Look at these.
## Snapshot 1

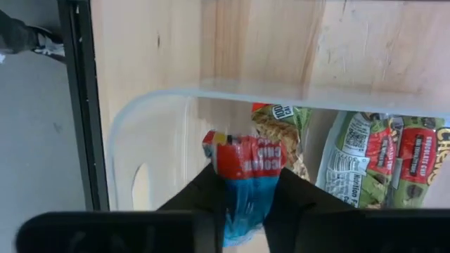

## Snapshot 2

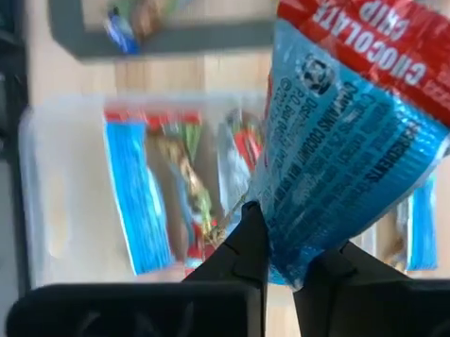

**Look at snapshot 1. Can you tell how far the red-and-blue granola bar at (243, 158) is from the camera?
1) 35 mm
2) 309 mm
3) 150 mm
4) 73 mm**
4) 73 mm

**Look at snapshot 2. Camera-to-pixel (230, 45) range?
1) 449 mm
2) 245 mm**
2) 245 mm

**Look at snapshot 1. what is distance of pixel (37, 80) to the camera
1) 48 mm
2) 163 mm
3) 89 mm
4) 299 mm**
2) 163 mm

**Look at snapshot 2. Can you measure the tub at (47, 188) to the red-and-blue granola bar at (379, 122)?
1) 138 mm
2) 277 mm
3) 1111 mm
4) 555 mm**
2) 277 mm

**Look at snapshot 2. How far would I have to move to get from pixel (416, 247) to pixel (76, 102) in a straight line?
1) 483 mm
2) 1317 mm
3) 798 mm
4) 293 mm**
4) 293 mm

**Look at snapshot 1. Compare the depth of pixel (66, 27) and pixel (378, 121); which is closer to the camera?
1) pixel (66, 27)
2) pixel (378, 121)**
2) pixel (378, 121)

